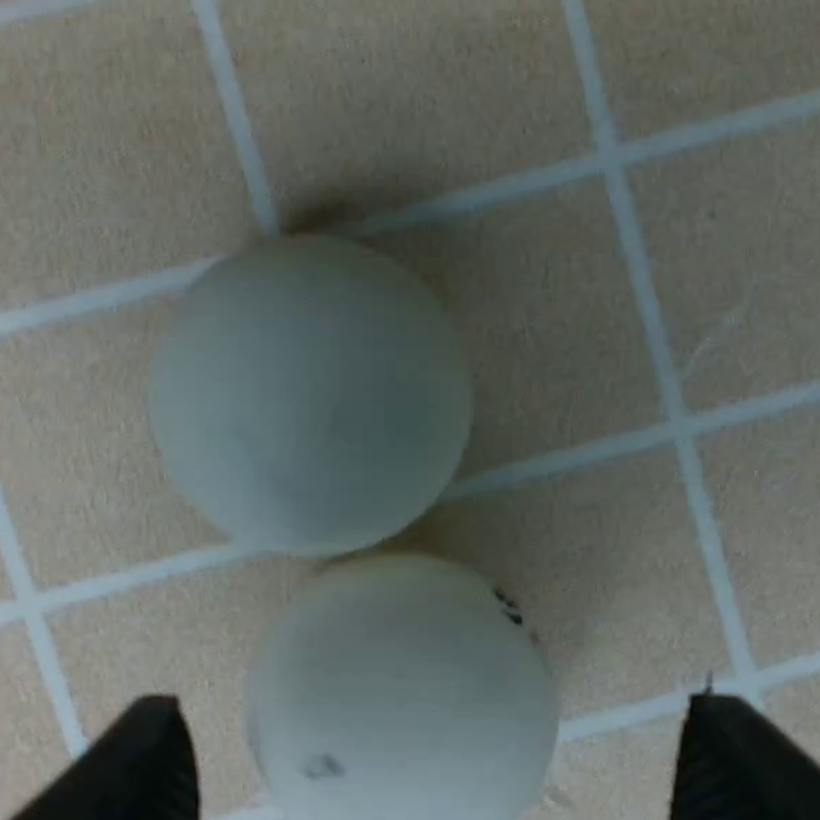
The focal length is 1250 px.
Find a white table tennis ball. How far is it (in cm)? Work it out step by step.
Pixel: (311, 394)
Endpoints: (149, 396), (471, 396)
Size in the image = 471 − 149 = 322 px
Real size ≈ 3.7 cm
Distance from the camera = focal length × real size ÷ size in the image = 1250 × 3.7 ÷ 322 = 14.4 cm
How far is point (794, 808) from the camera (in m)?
0.092
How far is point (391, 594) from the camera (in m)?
0.151
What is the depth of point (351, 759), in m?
0.143
